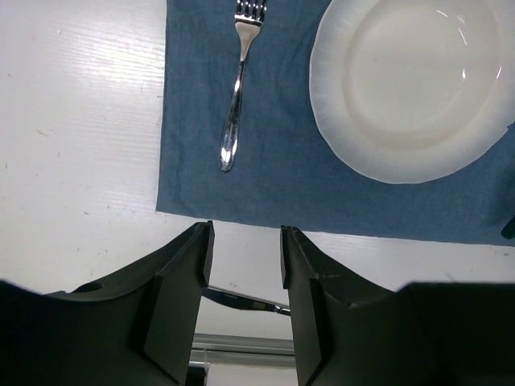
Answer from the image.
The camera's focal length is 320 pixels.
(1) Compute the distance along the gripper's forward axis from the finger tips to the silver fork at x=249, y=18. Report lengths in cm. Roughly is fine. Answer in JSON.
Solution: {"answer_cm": 22}
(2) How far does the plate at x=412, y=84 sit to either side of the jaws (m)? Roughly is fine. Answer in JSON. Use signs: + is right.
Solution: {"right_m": 0.16}
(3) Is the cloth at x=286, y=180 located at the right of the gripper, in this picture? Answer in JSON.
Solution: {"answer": true}
